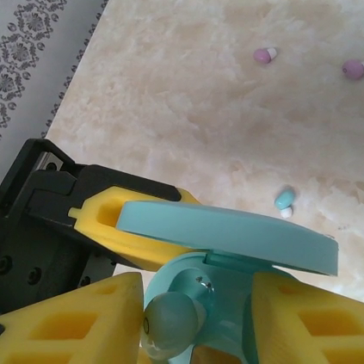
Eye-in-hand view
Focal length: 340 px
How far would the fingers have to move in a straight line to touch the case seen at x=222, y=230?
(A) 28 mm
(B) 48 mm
A

